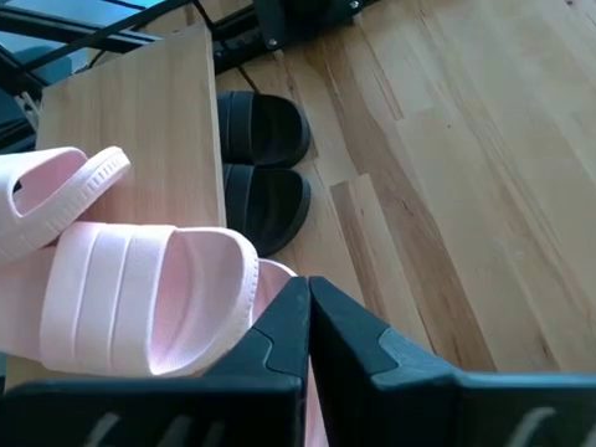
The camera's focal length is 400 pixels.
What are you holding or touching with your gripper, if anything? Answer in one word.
Sandal
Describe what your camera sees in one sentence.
Pale pink slide sandals sit near my dark gripper, with a pair of black slides on a wooden floor beside a light wood board and a black metal frame.
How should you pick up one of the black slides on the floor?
Grip it gently by its strap or edge and lift it straight up without bumping the board beside it.
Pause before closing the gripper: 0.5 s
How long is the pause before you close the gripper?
The pause before I close the gripper is 0.5 s.
What's the range from the camera to the point at (135,112) in centimetres?
Approximately 34.3 centimetres.
How far does point (566,359) lie from the point of view of this shot in centimetres?
Approximately 33.3 centimetres.
Estimate the real-world distance between the point at (135,112) and point (308,180). Use centimetres.
Estimated: 19.6 centimetres.
